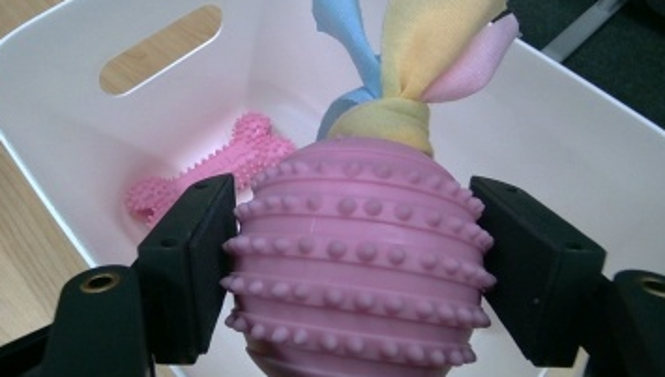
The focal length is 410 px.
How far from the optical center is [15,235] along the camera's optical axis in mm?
280

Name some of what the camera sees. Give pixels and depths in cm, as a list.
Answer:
- white bin [44,45]: 17.9 cm
- pink bone-shaped toy [203,167]: 27.7 cm
- pink studded ball [356,276]: 6.0 cm

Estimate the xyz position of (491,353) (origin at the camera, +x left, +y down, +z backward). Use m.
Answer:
(-0.093, 0.096, -0.240)

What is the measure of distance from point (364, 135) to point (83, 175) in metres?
0.203

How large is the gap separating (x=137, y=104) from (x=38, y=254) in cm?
13.5

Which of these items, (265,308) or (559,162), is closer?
(265,308)

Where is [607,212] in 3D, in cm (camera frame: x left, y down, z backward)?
(-12.6, 1.1, -19.0)

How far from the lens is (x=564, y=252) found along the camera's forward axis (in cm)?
6.5

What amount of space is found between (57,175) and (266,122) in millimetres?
145

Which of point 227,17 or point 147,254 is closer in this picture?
point 147,254

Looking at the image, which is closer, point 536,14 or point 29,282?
point 29,282

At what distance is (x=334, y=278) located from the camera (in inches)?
2.35

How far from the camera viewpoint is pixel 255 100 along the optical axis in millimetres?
313

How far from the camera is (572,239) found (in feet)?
0.225

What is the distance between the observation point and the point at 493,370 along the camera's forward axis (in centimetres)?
22.2

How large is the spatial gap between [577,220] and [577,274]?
0.163m

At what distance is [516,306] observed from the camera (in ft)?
0.250

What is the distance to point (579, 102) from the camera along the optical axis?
0.573 feet
